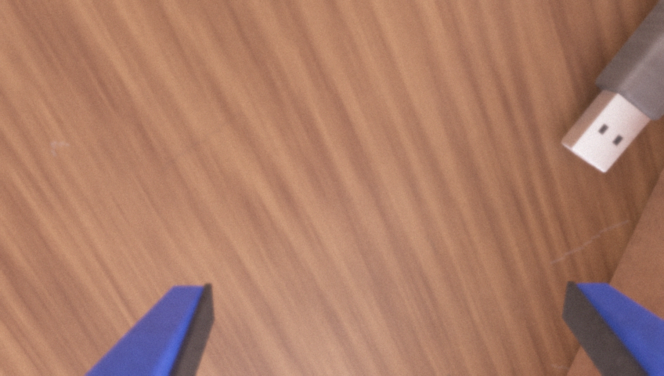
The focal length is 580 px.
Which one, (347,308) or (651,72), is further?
(347,308)

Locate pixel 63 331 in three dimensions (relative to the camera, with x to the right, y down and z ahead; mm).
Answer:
(-56, 30, 119)

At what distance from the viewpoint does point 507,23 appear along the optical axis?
0.338ft

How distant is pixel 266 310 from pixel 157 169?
1.43 inches

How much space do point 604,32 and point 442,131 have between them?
1.33 inches

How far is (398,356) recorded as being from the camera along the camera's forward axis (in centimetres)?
12.4

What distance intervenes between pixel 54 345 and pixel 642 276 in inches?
4.68

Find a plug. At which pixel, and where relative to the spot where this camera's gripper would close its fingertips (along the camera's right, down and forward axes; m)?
(623, 96), offset (0.040, -0.035, 0.000)

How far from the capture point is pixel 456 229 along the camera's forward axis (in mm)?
115

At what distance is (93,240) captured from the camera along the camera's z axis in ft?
0.370

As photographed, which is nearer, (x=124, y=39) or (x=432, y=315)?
(x=124, y=39)

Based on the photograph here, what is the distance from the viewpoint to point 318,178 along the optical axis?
111mm

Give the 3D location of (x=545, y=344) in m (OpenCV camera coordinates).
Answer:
(0.046, 0.034, 0.125)

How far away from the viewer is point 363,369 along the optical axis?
125mm

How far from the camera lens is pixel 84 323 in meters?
0.119

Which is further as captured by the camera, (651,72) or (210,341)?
(210,341)

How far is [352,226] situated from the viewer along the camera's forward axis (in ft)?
0.375
